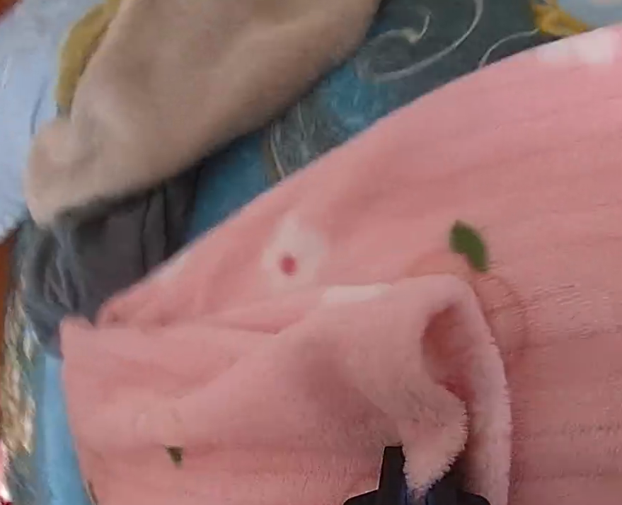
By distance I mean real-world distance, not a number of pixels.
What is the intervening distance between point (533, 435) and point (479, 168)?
0.257ft

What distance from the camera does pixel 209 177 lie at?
28.8 centimetres

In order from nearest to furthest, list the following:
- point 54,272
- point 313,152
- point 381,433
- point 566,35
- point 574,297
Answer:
point 574,297 < point 381,433 < point 566,35 < point 313,152 < point 54,272

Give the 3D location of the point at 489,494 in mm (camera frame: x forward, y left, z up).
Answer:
(88, -42, -59)

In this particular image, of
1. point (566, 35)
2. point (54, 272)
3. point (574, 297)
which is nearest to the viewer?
point (574, 297)

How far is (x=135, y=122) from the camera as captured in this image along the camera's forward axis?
0.258 metres

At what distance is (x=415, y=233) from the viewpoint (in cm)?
13.2

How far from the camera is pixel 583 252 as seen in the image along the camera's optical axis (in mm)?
93

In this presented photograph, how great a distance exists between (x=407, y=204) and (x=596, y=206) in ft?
0.198

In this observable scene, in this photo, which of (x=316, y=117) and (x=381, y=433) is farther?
(x=316, y=117)

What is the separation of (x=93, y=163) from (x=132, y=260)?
0.082m

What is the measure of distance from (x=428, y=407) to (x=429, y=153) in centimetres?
7.9

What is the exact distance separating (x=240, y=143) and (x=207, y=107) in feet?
0.115

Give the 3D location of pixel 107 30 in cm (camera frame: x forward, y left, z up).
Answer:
(25.1, 14.7, 15.8)

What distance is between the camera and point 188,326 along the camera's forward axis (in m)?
0.189

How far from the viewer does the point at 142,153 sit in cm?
26.7

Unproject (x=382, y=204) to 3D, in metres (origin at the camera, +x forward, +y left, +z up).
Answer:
(0.145, -0.024, 0.016)

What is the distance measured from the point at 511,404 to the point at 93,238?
0.964 feet

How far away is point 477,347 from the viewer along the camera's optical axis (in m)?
0.101

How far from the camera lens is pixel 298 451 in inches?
5.13

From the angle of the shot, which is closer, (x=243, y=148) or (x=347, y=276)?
(x=347, y=276)

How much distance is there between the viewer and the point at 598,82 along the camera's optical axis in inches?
3.93

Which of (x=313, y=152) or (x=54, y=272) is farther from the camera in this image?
(x=54, y=272)
